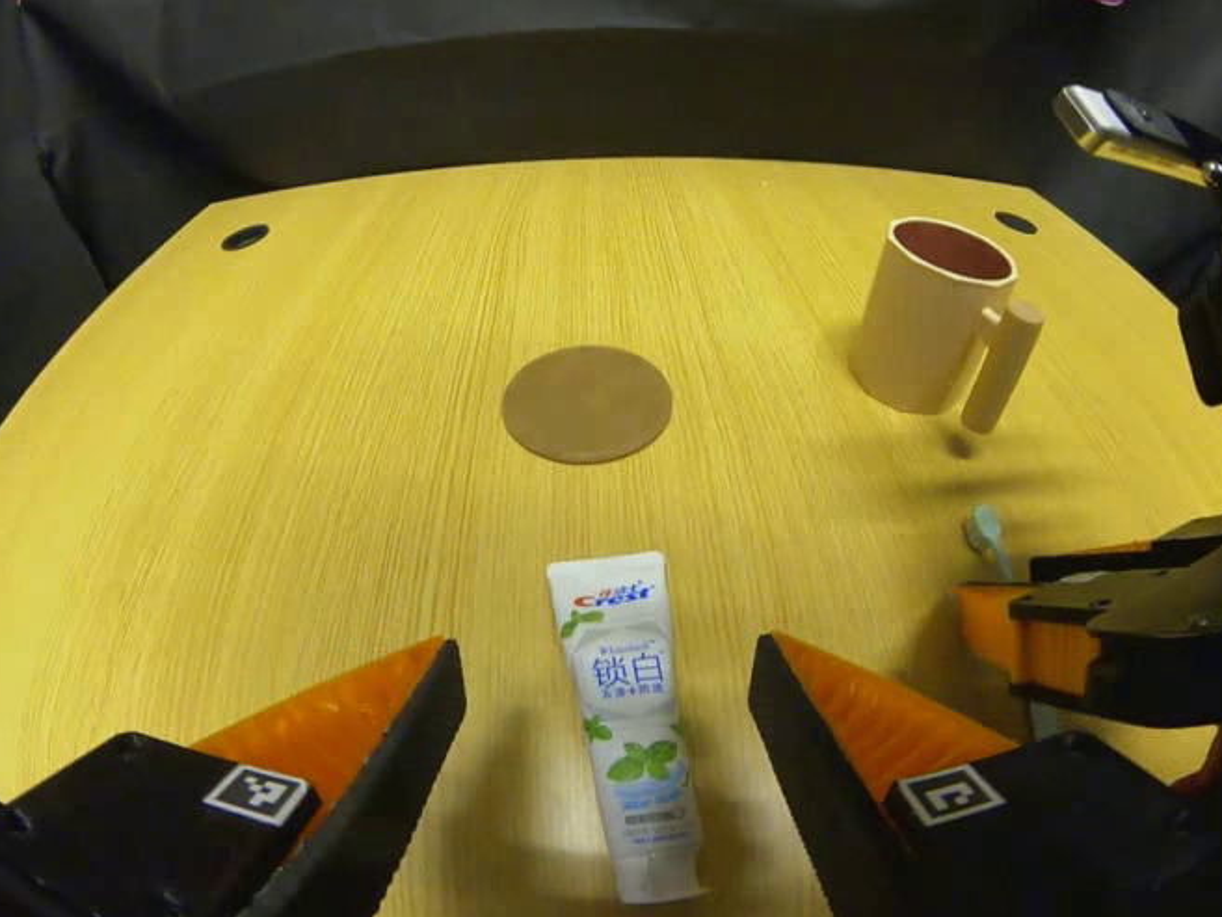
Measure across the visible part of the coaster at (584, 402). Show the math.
True span ≈ 8.7 cm
Opposite edges: (501, 405), (672, 405)
Apparent span = 672 − 501 = 171 px
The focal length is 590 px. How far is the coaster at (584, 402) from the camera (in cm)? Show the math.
Distance from the camera = focal length × true span / apparent span = 590 × 8.7 / 171 = 30.0 cm
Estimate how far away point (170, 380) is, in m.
0.317
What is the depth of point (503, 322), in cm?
35.6
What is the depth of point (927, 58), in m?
0.481
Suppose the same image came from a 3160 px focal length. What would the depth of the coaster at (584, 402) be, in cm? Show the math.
Distance from the camera = focal length × true span / apparent span = 3160 × 8.7 / 171 = 160.8 cm
